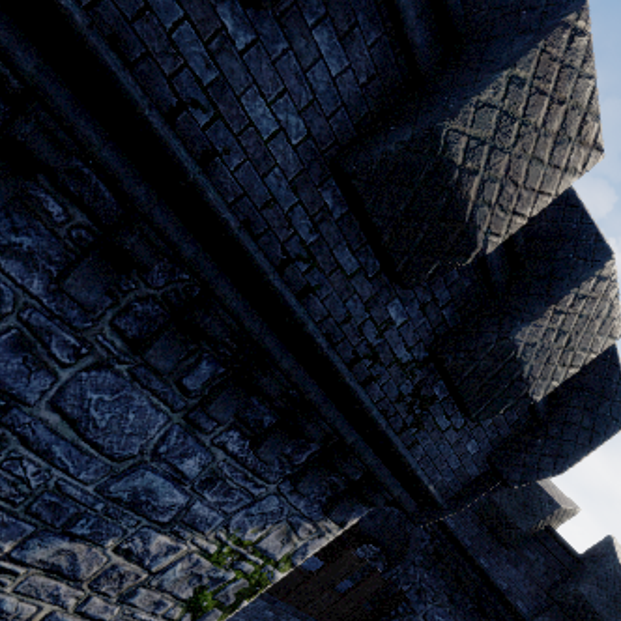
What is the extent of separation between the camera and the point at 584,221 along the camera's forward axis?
6574mm

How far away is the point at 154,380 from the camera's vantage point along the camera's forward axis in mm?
5537

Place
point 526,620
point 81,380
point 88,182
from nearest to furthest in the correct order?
point 88,182 < point 81,380 < point 526,620

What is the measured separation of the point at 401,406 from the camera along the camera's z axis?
6772 millimetres

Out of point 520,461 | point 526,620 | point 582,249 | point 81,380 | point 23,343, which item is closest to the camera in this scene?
point 23,343

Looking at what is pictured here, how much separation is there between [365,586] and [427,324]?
11902 millimetres

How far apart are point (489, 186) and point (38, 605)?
6.44 m

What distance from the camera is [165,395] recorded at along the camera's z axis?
5.69 m

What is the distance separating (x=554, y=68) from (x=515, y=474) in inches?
212

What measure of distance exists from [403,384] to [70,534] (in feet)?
13.1

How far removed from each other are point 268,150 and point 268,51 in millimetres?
607

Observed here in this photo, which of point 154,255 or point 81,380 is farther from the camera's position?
point 81,380

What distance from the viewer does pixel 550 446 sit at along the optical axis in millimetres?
8310

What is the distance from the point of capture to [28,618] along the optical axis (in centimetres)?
634

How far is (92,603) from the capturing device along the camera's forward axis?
22.2 ft

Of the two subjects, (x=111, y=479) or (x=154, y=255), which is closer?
(x=154, y=255)

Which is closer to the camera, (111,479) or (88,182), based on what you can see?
(88,182)

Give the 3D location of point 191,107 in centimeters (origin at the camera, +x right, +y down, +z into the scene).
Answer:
(-78, -126, 403)

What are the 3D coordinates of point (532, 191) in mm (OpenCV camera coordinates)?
(1679, -864, 5178)

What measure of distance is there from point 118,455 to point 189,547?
2.05m

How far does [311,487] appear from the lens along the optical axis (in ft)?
24.1

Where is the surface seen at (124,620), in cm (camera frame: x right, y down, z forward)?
(-249, 415, 724)

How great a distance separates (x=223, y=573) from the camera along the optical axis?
7731 millimetres
